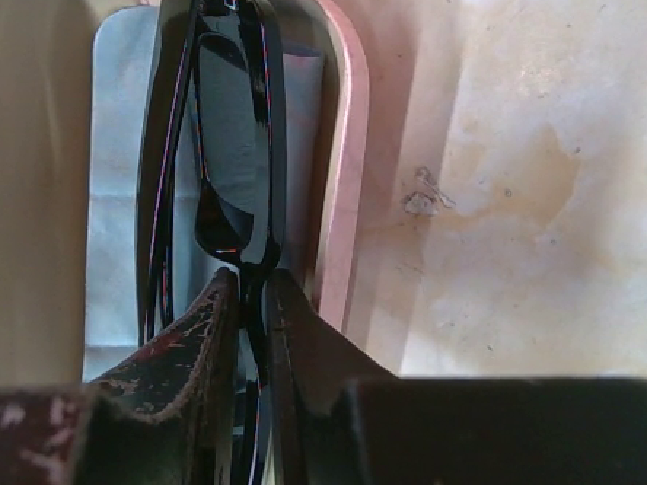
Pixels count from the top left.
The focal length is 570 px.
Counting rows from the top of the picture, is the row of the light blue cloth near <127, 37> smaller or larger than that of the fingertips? smaller
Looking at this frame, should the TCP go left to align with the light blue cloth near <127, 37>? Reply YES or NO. YES
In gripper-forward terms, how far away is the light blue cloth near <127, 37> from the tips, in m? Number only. 0.040
